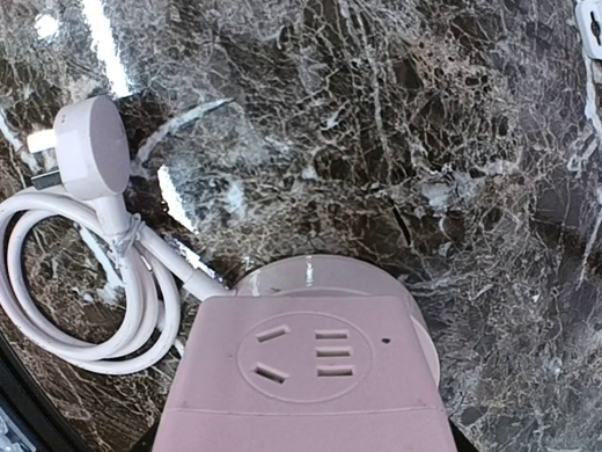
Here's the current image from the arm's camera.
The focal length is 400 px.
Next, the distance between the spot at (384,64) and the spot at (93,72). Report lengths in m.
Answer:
About 0.115 meters.
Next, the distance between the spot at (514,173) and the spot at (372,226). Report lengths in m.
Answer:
About 0.065 meters.
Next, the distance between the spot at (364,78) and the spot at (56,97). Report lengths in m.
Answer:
About 0.127 meters.
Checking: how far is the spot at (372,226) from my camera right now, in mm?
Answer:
About 158 millimeters from the camera.
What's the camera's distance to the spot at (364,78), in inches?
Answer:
Approximately 5.5 inches.
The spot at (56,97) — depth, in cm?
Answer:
That's 14.0 centimeters.
